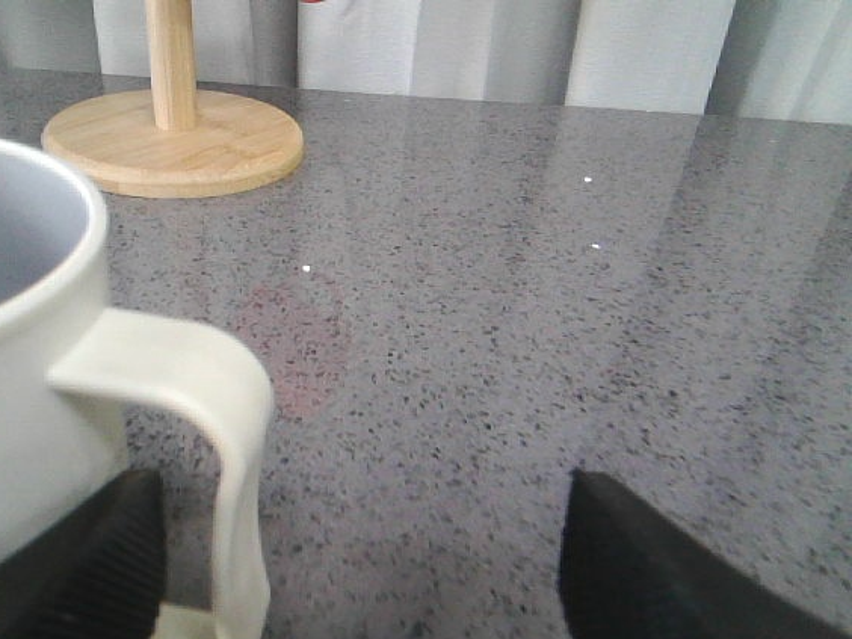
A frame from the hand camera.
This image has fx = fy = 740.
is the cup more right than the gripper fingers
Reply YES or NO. NO
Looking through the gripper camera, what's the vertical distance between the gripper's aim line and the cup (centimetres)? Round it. up by 4
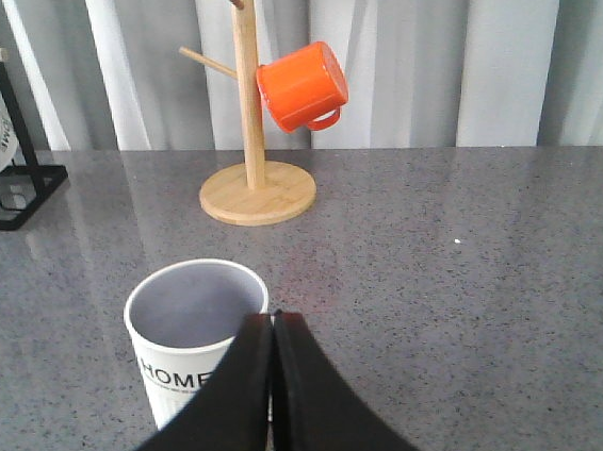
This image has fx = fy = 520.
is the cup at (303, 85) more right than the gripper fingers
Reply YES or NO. YES
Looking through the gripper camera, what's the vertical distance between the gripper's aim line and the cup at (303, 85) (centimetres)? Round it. up by 2
